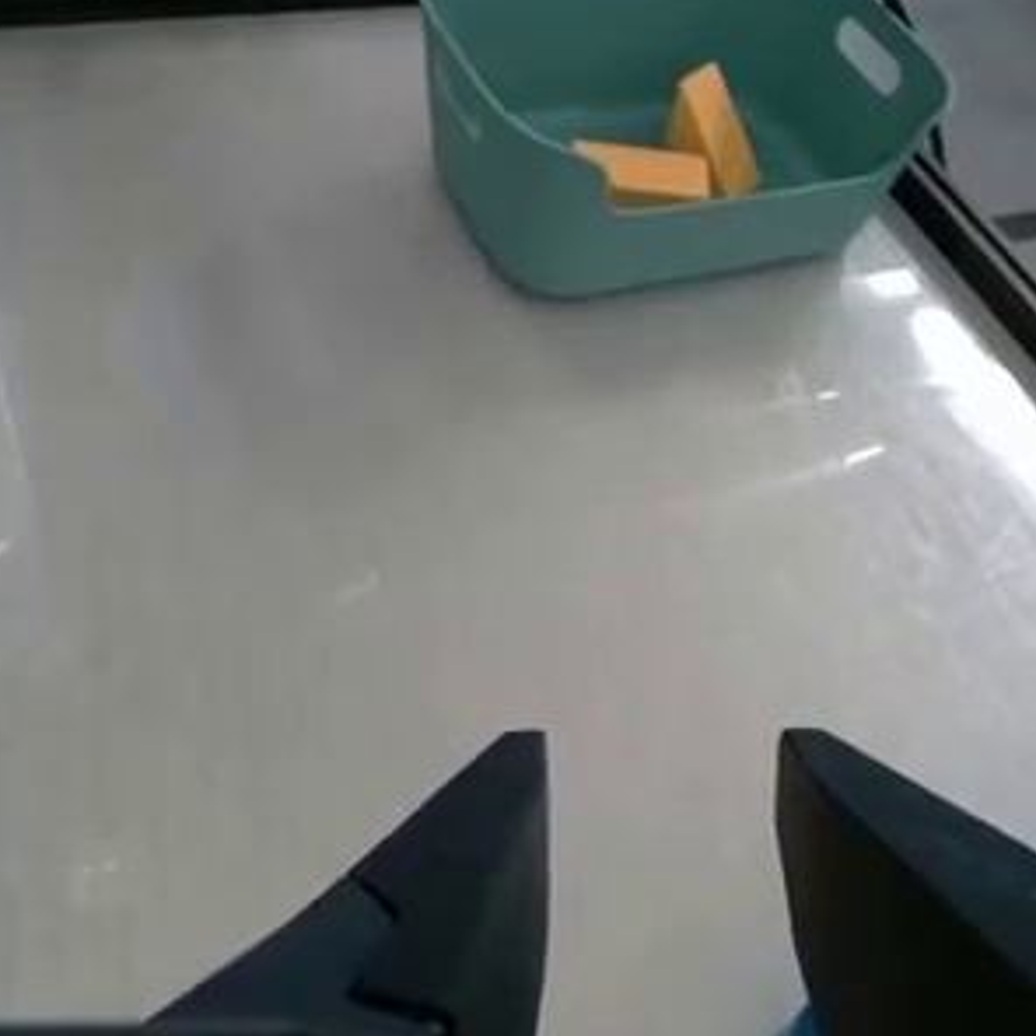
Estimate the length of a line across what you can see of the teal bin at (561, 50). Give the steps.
Physical span: about 20.5 cm
Edges: (435, 136), (922, 136)
Apparent span = 922 - 435 = 487 px
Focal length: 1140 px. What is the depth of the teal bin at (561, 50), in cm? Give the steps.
Depth = focal length * physical span / apparent span = 1140 * 20.5 / 487 = 48.0 cm
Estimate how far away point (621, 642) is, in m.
0.370
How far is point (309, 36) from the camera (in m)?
0.540
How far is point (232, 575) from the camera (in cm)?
35.8
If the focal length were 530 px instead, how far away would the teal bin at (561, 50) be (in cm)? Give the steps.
Depth = focal length * physical span / apparent span = 530 * 20.5 / 487 = 22.3 cm
